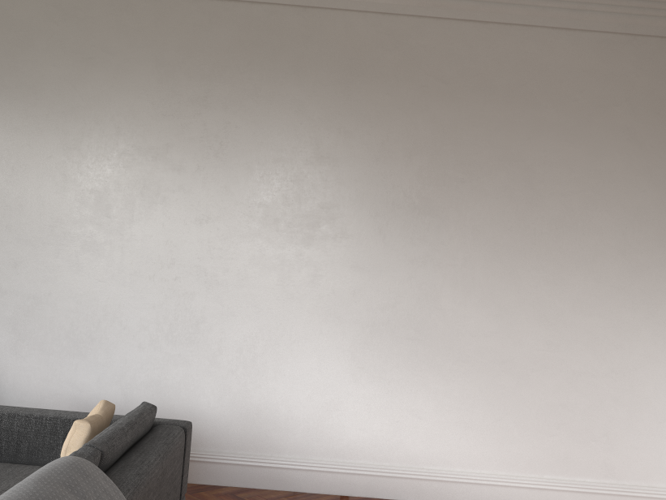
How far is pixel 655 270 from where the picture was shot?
18.0 feet

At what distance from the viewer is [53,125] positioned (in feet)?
17.8

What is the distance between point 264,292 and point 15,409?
6.19 feet

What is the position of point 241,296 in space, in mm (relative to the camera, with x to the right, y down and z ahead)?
(-691, 351, 5410)

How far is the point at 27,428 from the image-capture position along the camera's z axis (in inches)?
167

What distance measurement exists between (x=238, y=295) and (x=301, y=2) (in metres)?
2.28

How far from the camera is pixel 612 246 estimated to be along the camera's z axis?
5.49m

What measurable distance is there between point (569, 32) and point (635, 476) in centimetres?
340

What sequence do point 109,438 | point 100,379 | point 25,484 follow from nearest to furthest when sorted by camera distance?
point 25,484 → point 109,438 → point 100,379

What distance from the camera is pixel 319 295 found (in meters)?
5.43

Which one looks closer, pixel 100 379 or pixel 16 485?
pixel 16 485

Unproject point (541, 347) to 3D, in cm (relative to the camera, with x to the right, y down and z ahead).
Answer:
(157, 74, 545)

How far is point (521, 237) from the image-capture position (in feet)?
18.0

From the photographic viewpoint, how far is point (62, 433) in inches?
167

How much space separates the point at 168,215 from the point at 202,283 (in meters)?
0.58

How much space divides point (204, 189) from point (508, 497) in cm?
324

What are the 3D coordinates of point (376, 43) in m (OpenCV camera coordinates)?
(0.34, -1.58, 5.51)

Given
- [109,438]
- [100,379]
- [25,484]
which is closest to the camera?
[25,484]

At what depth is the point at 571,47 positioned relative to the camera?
5.54m

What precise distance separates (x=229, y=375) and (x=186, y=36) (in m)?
2.59

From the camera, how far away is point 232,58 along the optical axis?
5.48 meters

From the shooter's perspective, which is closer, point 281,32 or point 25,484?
point 25,484
